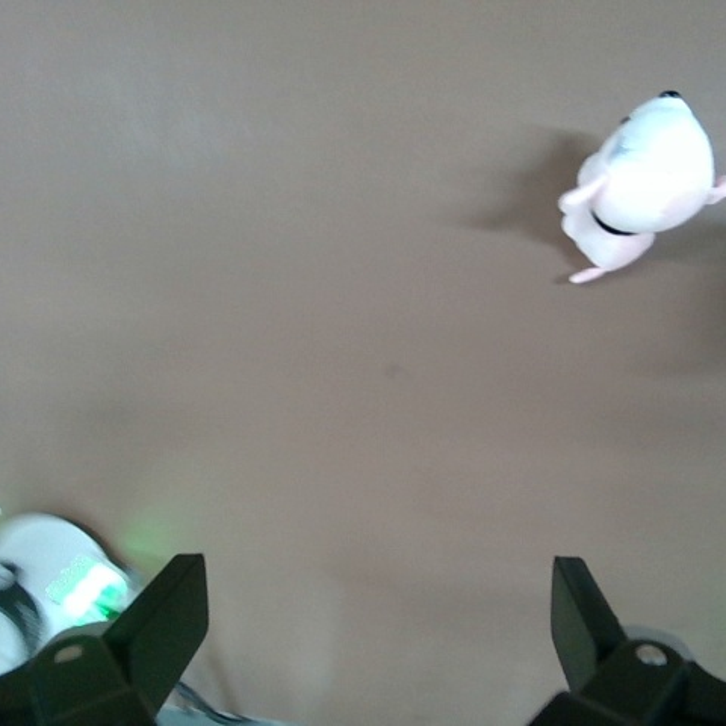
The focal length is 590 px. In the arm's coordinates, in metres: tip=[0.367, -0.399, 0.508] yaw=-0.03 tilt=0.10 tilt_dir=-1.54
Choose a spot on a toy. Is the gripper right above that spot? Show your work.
Toy: pixel (648, 180)
Going straight down, the gripper lands at: (404, 339)
Error right in the image ≈ 0.205 m
Error up in the image ≈ 0.150 m
Image right, in the arm's axes = (cos(yaw), sin(yaw)) = (cos(-0.03), sin(-0.03)) = (1.000, -0.030)
Image up, in the arm's axes = (-sin(yaw), cos(yaw)) = (0.030, 1.000)
Move = error right × image right + error up × image up = 0.205 × (1.000, -0.030) + 0.150 × (0.030, 1.000) = (0.209, 0.144) m
Target = tip + move = (0.367, -0.399) + (0.209, 0.144) = (0.576, -0.255) m
Length of the move = √(0.209² + 0.144²) = 0.254 m
Lined up (within 0.02 m)? 0.254 ≥ 0.02, so no
